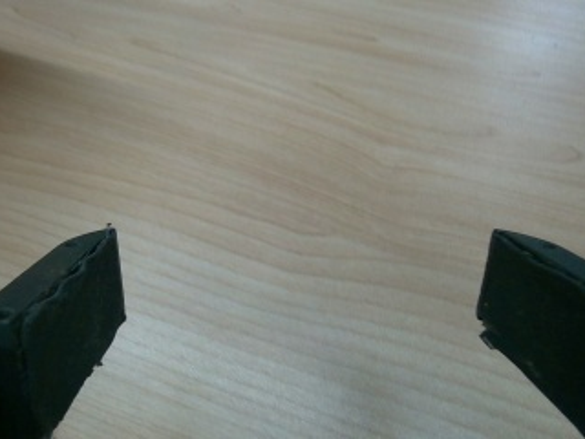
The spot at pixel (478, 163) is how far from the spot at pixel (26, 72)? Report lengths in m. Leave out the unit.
0.254
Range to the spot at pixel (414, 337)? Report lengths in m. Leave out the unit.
0.152
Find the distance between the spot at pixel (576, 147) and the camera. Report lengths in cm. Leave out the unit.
22.0
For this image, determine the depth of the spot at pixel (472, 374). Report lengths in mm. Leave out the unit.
147
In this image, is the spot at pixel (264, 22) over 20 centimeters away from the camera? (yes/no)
Yes
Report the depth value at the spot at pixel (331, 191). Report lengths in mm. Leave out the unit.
188
